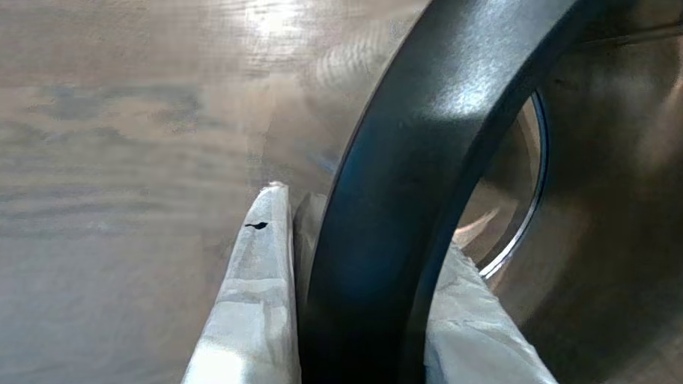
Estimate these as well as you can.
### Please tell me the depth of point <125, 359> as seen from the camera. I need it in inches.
Estimated at 17.3in.

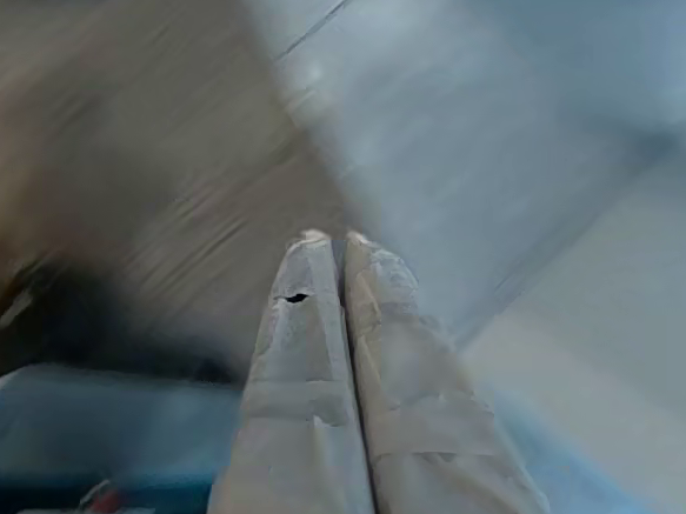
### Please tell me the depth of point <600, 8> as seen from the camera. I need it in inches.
Estimated at 43.8in.

